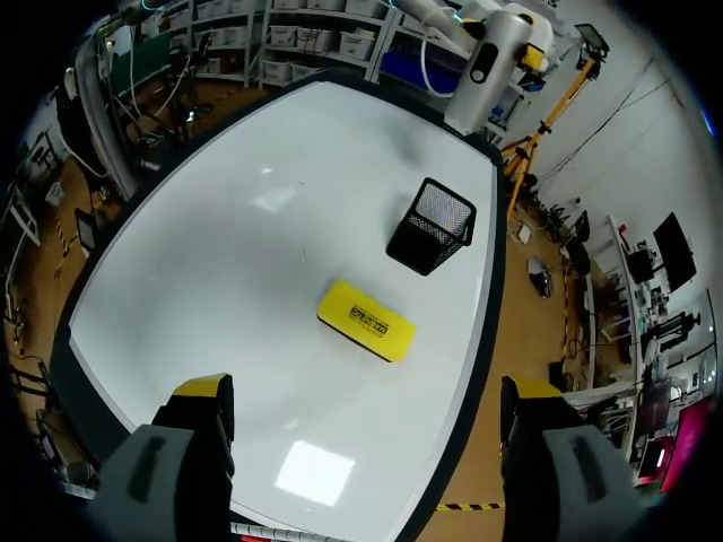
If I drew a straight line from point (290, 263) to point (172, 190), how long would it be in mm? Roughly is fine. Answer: 264 mm
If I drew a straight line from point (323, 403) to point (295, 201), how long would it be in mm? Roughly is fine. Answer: 275 mm
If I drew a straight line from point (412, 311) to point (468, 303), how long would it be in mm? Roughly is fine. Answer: 97 mm
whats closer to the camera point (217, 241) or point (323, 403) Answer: Point (323, 403)
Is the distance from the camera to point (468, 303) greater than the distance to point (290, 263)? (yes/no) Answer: Yes
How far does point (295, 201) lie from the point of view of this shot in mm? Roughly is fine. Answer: 330 mm
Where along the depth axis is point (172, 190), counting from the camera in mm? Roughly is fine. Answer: 279 mm
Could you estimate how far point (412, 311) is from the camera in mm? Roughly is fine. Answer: 307 mm
